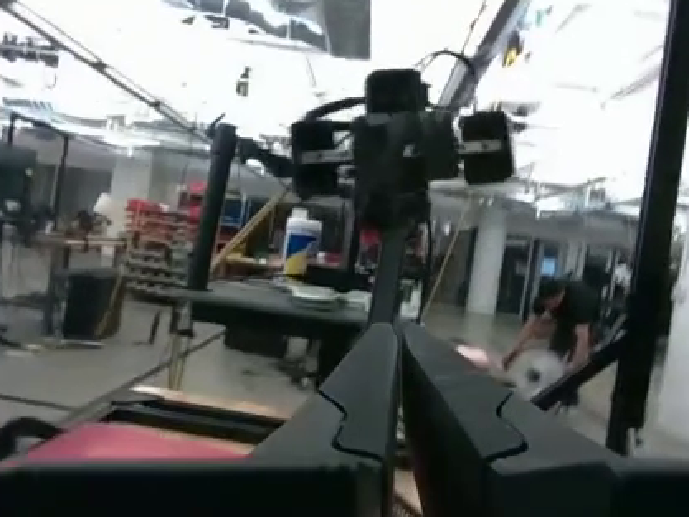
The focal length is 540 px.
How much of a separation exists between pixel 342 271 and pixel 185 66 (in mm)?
3177

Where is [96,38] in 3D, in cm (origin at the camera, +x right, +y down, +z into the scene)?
(-162.1, -143.8, 348.1)

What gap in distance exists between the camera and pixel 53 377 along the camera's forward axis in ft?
8.845

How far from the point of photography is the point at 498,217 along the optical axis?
4.080 meters

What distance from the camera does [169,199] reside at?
3999 mm

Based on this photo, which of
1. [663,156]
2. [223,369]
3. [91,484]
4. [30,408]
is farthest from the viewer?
[223,369]

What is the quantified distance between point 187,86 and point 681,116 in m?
3.790

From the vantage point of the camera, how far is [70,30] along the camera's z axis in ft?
11.110

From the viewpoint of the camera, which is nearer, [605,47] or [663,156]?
[663,156]

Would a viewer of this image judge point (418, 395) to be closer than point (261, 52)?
Yes

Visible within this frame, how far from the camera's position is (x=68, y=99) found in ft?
12.646

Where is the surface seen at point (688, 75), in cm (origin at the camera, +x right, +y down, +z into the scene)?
(41.6, -22.2, 63.5)

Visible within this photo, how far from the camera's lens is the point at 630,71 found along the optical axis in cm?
367.7

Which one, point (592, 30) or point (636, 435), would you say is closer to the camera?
point (636, 435)

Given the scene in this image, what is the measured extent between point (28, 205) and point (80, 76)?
0.984m

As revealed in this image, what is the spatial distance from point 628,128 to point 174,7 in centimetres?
311.0

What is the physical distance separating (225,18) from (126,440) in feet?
10.131

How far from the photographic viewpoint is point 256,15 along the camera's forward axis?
313.7cm

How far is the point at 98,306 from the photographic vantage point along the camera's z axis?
359.5 cm

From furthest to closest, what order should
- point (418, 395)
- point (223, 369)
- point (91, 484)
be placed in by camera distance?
point (223, 369) > point (418, 395) > point (91, 484)

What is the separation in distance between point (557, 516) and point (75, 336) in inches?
154.31

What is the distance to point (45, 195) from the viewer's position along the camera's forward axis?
3872mm

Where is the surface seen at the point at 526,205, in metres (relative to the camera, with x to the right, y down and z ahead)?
(1.369, -0.399, 4.009)
